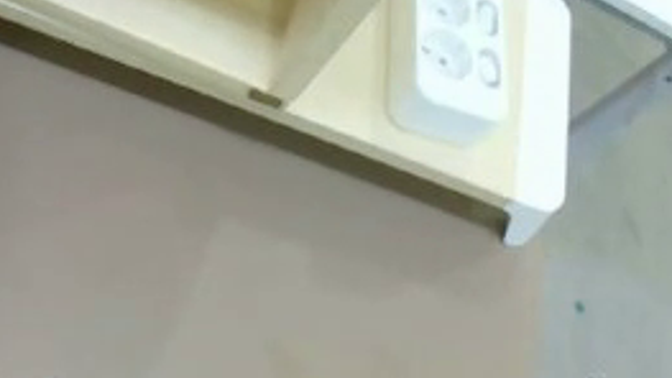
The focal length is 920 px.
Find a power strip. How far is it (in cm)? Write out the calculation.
Location: (466, 21)
Endpoints: (392, 28), (502, 28)
Size in the image = 502 - 392 = 110 px
True size ≈ 7.6 cm
Depth = focal length × true size / size in the image = 920 × 7.6 / 110 = 63.6 cm
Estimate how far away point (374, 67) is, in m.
0.605
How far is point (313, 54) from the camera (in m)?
0.514
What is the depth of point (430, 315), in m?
0.607
